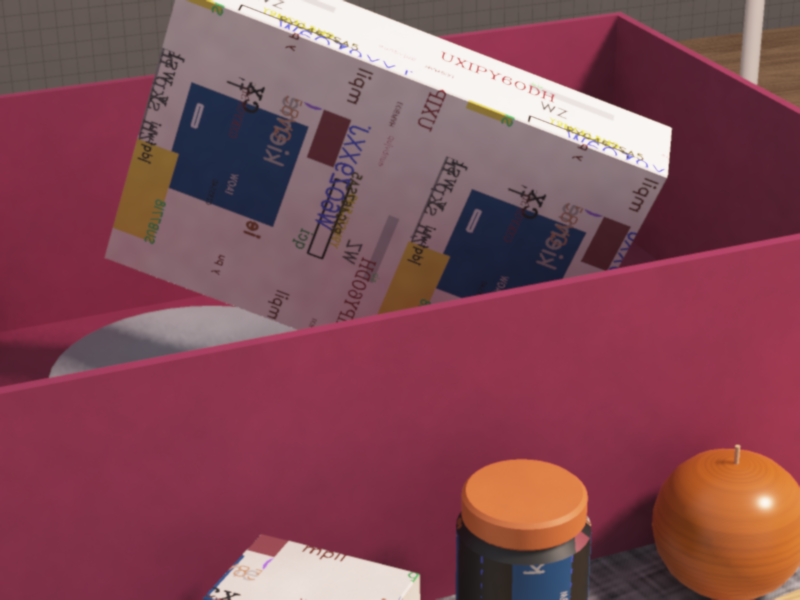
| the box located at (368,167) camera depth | 938 millimeters. |
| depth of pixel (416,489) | 836 millimeters. |
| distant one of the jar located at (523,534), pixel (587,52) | Pixel (587,52). |
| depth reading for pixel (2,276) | 1129 millimeters. |
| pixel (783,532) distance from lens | 830 millimeters. |
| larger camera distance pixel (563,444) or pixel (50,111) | Pixel (50,111). |
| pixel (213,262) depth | 1000 millimeters. |
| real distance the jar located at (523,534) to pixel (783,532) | 153 millimeters. |
